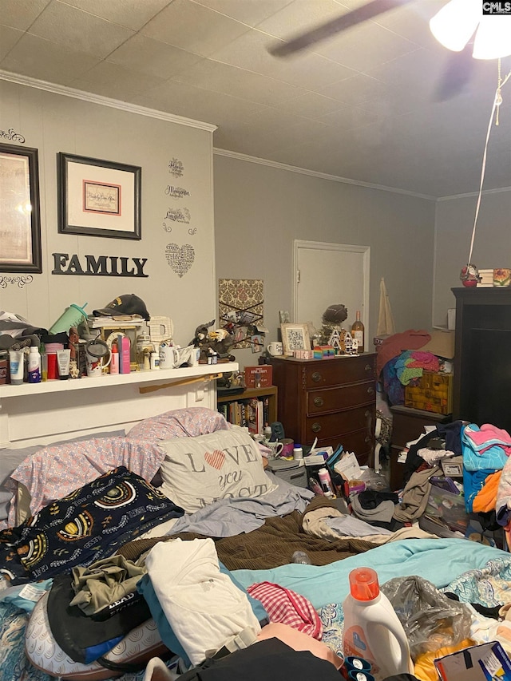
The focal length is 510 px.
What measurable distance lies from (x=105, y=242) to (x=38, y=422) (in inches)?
39.0

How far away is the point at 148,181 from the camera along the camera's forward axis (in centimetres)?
285

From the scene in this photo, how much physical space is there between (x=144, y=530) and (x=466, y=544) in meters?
1.34

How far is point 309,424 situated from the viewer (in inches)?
150

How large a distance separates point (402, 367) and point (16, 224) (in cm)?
323

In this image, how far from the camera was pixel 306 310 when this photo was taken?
4336 mm

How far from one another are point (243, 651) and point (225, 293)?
288 cm

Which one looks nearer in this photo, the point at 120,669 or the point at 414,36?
the point at 120,669

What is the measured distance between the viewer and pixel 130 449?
2477 mm

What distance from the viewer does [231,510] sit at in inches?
94.2

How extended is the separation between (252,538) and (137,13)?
210 centimetres

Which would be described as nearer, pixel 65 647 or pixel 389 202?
pixel 65 647

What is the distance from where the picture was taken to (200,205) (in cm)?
308

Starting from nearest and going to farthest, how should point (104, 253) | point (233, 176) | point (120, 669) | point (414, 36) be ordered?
point (120, 669)
point (414, 36)
point (104, 253)
point (233, 176)

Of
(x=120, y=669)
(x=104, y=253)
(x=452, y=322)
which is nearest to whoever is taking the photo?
(x=120, y=669)

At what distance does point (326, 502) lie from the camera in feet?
8.32

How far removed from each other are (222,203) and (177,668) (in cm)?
307

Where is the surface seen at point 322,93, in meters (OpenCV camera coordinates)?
(0.33, -1.23, 2.54)

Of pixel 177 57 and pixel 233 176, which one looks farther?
pixel 233 176

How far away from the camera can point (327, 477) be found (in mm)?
3332

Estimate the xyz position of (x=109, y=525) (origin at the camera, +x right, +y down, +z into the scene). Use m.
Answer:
(-0.61, 0.77, 2.11)

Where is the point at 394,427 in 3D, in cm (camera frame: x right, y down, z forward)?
(122, 76, 443)

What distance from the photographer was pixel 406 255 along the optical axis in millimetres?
5156
